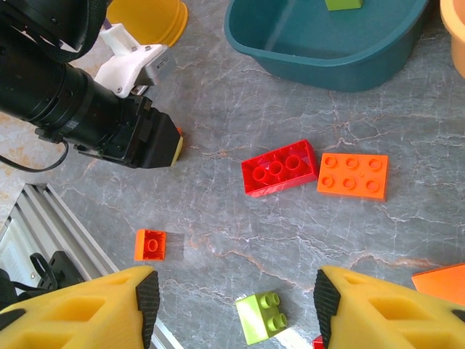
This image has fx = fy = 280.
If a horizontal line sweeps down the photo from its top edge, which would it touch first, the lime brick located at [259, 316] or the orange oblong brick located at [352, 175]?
the orange oblong brick
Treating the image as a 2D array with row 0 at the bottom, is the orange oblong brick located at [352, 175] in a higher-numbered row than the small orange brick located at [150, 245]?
yes
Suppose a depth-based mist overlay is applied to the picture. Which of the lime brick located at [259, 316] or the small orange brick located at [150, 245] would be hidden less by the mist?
the lime brick
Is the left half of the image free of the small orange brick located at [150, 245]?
no
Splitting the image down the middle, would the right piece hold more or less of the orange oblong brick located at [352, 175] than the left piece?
more
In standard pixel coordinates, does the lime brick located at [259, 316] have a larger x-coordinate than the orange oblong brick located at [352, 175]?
no
